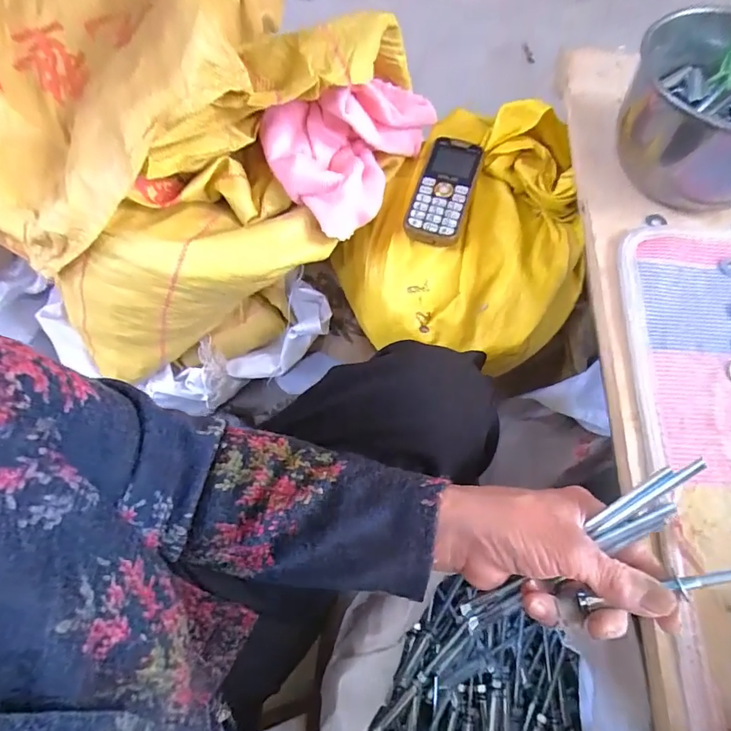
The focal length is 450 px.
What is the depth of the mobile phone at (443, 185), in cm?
46.7
